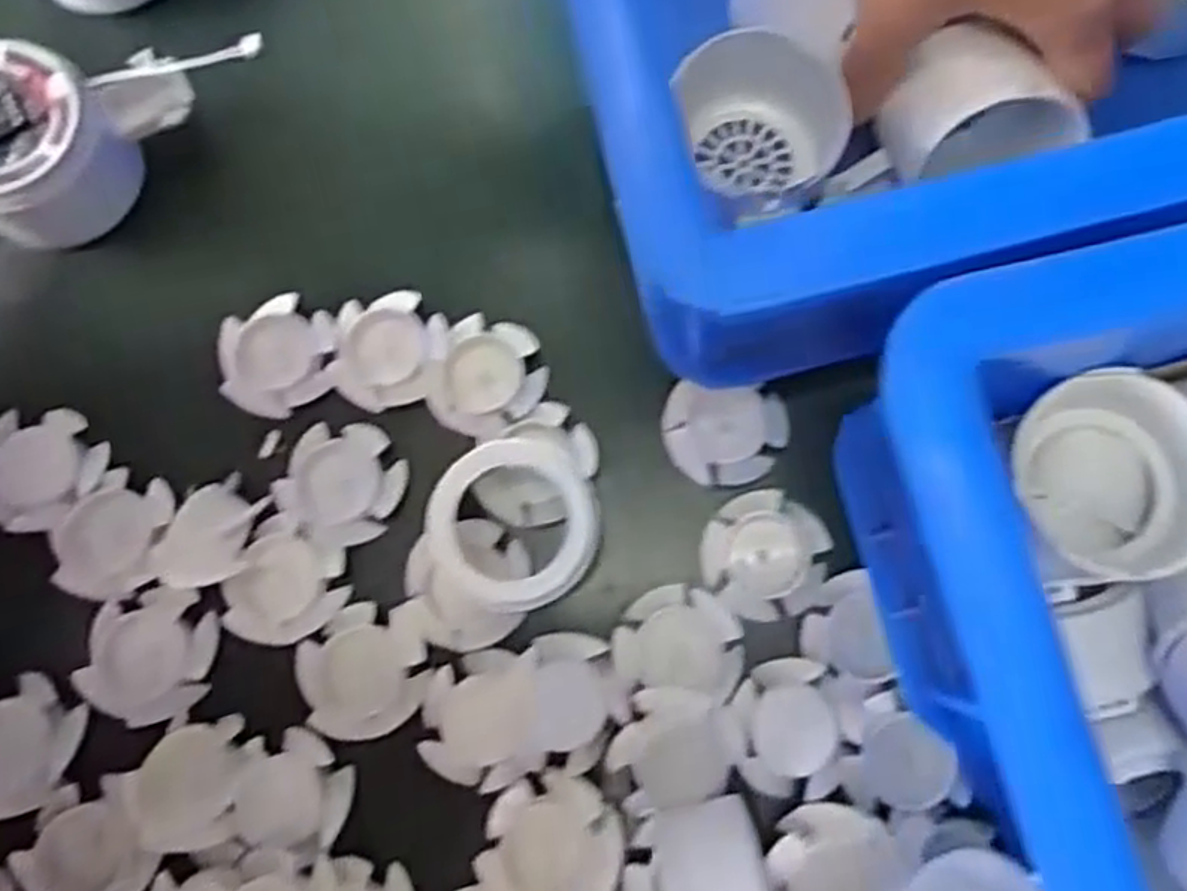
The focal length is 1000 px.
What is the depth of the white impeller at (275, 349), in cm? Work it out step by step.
Edge pixels: (276, 297), (276, 422)
Physical size ≈ 4.4 cm
Size in pixels = 422 - 297 = 125 px
Distance from the camera = focal length · physical size / size in pixels = 1000 · 4.4 / 125 = 35.2 cm
